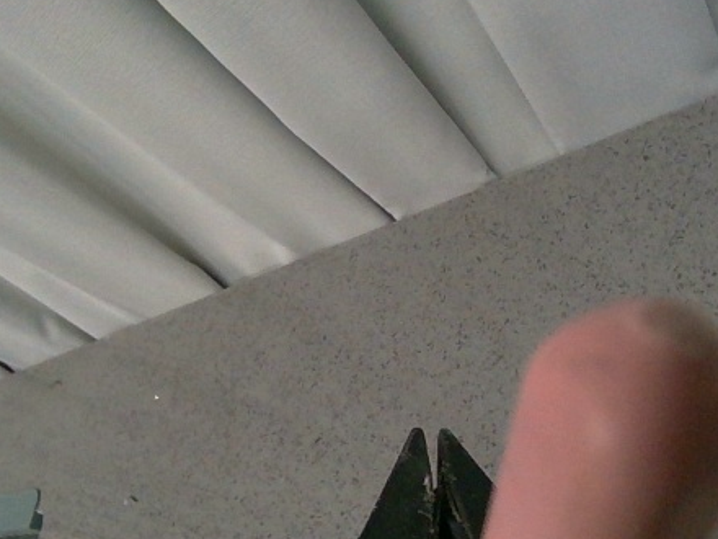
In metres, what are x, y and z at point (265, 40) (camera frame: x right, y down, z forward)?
(-0.047, -0.115, 0.332)

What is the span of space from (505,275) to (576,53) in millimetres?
125

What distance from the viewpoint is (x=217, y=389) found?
491 mm

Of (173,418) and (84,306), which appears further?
(84,306)

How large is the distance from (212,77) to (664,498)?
1.139 ft

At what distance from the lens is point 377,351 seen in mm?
410

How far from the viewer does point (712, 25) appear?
13.14 inches

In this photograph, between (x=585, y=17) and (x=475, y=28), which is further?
(x=475, y=28)

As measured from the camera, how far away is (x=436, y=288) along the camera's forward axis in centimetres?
40.7

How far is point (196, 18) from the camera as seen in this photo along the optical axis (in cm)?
32.1

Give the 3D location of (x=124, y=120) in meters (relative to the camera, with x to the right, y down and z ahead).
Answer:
(-0.144, -0.092, 0.404)

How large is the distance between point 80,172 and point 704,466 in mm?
493

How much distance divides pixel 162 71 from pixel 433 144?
6.41 inches

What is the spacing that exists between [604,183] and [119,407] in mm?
433

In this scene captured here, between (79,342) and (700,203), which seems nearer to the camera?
(700,203)

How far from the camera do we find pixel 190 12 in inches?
12.55

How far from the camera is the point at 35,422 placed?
649 mm

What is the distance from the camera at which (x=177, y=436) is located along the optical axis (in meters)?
0.493

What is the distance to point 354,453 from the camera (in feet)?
1.240

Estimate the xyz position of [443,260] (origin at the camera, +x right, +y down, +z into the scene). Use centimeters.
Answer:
(5.4, -0.5, 41.5)

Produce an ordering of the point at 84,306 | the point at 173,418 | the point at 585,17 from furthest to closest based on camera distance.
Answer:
the point at 84,306
the point at 173,418
the point at 585,17

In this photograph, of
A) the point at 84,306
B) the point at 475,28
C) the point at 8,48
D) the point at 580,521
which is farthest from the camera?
the point at 84,306

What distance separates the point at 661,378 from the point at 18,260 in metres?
0.579
